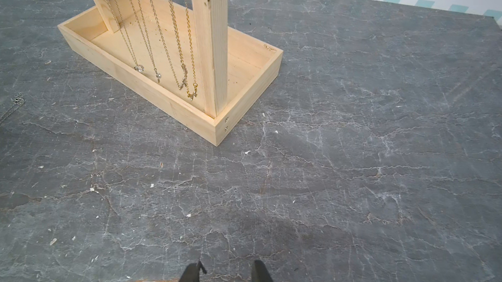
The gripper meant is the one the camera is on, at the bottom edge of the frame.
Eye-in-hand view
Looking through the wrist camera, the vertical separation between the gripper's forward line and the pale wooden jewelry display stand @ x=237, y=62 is 67 mm up.
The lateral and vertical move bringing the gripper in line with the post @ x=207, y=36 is 16 mm to the left and 95 mm up.
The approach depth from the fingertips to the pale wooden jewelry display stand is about 300 mm.
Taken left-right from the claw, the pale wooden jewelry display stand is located 16 mm to the right.
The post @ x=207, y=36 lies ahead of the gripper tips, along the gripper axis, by 132 mm.
